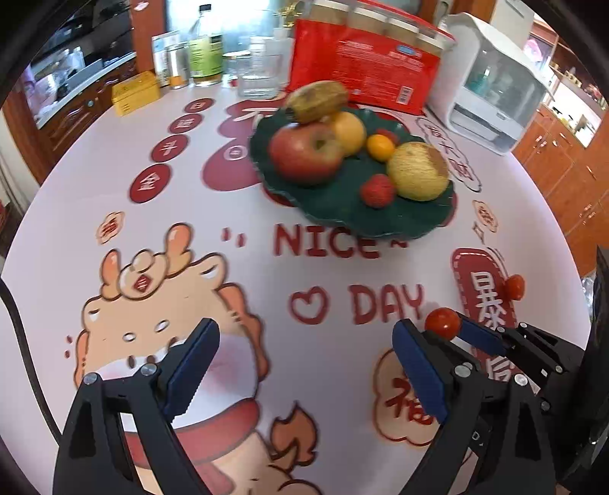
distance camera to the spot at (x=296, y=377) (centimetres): 14
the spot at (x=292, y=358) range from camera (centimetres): 15
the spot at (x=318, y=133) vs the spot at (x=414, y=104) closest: spot at (x=318, y=133)
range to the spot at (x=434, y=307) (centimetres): 18
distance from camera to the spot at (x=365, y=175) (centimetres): 24
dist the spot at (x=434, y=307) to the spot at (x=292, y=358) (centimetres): 13
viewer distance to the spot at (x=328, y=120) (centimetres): 21
